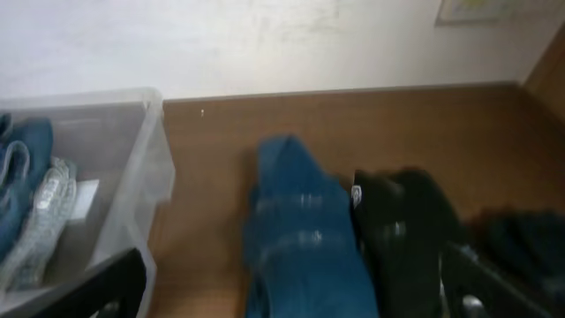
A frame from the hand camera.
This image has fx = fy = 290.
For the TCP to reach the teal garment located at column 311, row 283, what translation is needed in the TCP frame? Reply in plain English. 1.1 inches right, 5.3 inches down and 4.4 inches forward in the gripper frame.
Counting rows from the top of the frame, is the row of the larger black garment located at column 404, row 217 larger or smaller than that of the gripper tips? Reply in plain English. The row number is smaller for the larger black garment located at column 404, row 217.
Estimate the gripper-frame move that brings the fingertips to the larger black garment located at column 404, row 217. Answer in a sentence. The fingertips will meet the larger black garment located at column 404, row 217 after a gripper-frame move of 5.6 inches right, 5.1 inches down and 7.9 inches forward.
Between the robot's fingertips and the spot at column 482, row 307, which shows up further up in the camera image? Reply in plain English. The robot's fingertips are further up in the camera image.
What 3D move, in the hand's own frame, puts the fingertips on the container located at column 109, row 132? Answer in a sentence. The TCP reaches the container located at column 109, row 132 after a tool-frame translation of 9.9 inches left, 2.6 inches down and 12.5 inches forward.
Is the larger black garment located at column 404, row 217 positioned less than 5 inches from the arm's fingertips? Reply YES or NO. NO.
